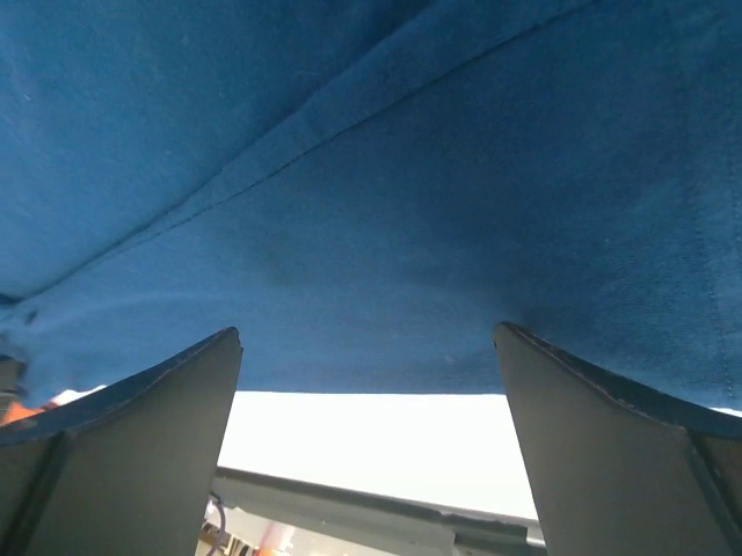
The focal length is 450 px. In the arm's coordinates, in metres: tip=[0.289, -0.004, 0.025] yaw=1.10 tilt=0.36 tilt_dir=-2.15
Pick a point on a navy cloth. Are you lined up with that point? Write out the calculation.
Navy cloth: at (354, 182)
Spot straight below the gripper: (384, 301)
Error right in the picture ≈ -0.011 m
Error up in the picture ≈ 0.045 m
Picture right, in the arm's axes = (cos(yaw), sin(yaw)) = (cos(1.10), sin(1.10)) = (0.454, 0.891)
Picture up, in the arm's axes = (-sin(yaw), cos(yaw)) = (-0.891, 0.454)
Move = error right × picture right + error up × picture up = -0.011 × (0.454, 0.891) + 0.045 × (-0.891, 0.454) = (-0.045, 0.011) m
Goal = tip + move = (0.289, -0.004) + (-0.045, 0.011) = (0.244, 0.007) m
Length of the move = √((-0.045)² + 0.011²) = 0.046 m
Lined up (within 0.02 m)? 0.046 ≥ 0.02, so no
